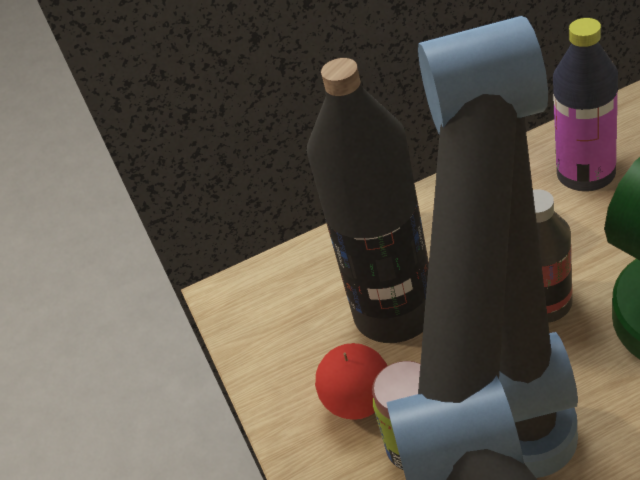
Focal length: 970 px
Prompt: Is pixel (x=565, y=357) at less than 2000 mm from the camera? (Y/N)
Response: Y

Prompt: Is the bottle at (x=370, y=207) at less than 1000 mm from the camera? (Y/N)
Response: Y

Prompt: Is pixel (x=495, y=25) at less than 1000 mm from the camera? (Y/N)
Response: Y

Prompt: Is pixel (x=615, y=179) at less than 500 mm from the camera? (Y/N)
Response: N

Prompt: Is pixel (x=492, y=467) at less than 390 mm from the camera? (Y/N)
Response: N

